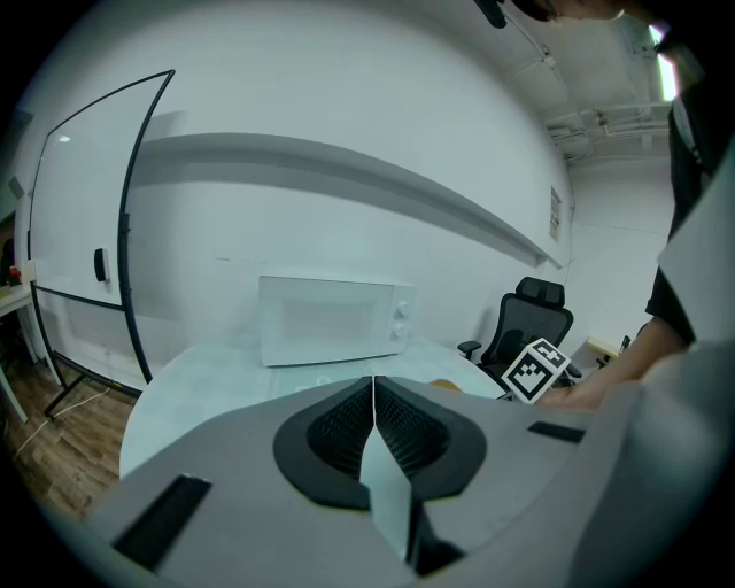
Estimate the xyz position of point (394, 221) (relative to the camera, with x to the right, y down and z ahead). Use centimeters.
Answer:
(13.1, -37.0, 84.5)

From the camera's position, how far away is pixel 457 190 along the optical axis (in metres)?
0.747

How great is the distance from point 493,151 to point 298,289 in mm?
1365

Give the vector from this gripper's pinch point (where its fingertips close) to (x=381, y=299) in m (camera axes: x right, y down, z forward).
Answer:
(0.029, -0.036, 0.386)

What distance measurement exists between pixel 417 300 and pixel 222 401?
961 millimetres

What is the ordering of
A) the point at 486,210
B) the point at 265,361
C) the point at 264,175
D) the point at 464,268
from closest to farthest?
the point at 265,361 < the point at 264,175 < the point at 486,210 < the point at 464,268

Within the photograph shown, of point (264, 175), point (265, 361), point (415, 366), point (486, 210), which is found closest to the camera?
point (265, 361)

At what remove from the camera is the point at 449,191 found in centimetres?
75.4

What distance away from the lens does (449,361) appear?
1.957ft

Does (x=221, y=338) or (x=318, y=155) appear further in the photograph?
(x=318, y=155)

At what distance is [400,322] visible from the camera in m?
0.547

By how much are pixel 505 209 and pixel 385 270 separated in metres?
0.921

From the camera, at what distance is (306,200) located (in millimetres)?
695

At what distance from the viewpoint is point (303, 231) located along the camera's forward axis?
2.377 ft

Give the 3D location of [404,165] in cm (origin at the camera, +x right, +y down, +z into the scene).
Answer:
(15.3, -54.6, 63.7)

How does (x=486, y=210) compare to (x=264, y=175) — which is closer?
(x=264, y=175)

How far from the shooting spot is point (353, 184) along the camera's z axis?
74.0 centimetres

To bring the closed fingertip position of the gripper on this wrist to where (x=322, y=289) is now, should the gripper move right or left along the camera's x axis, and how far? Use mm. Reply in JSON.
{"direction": "left", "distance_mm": 123}

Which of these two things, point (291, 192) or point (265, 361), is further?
point (291, 192)

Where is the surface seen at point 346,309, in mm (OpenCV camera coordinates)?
(-60, 44, 456)

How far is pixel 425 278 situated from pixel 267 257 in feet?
2.738

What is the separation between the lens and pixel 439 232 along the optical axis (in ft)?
3.095

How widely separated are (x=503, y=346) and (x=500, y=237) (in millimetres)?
825

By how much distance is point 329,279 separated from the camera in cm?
41.6

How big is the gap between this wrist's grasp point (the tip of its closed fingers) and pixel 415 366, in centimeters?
49.7

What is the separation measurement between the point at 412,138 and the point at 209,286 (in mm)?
1145

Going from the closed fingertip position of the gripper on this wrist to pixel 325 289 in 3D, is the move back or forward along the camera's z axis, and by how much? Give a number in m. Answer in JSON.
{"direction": "forward", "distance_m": 0.309}
